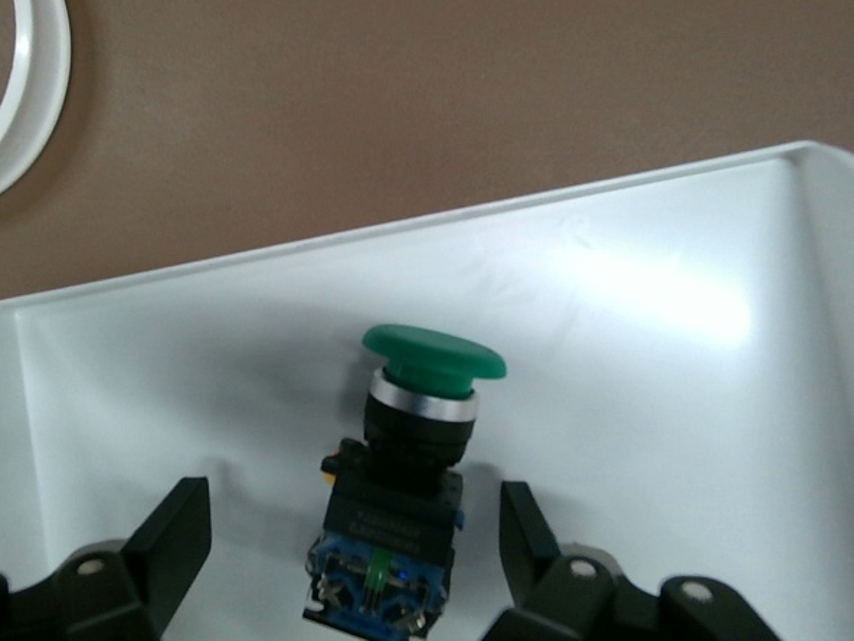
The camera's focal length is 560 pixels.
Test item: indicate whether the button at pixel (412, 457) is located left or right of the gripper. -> Right
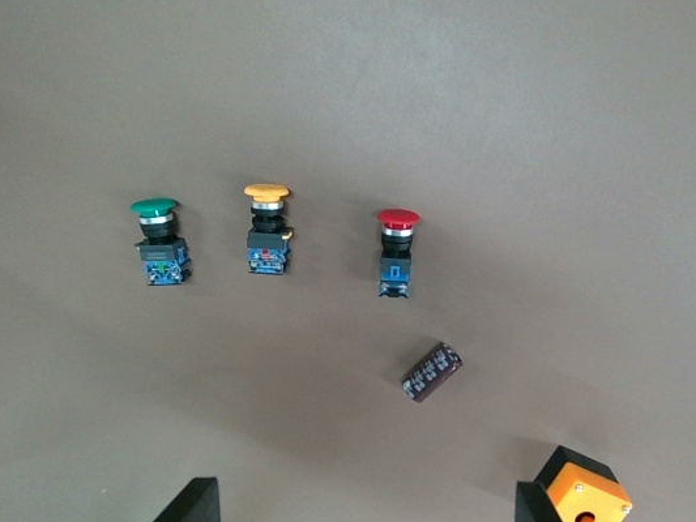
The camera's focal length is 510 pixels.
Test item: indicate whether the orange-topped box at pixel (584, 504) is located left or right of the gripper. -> Right
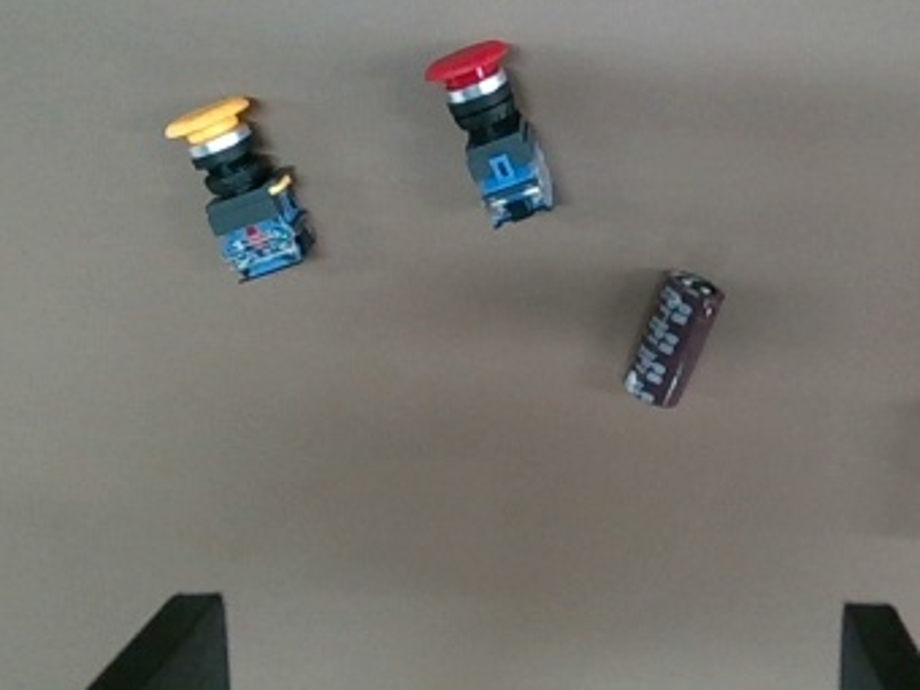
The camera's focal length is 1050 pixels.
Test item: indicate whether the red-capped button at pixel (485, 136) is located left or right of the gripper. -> Left
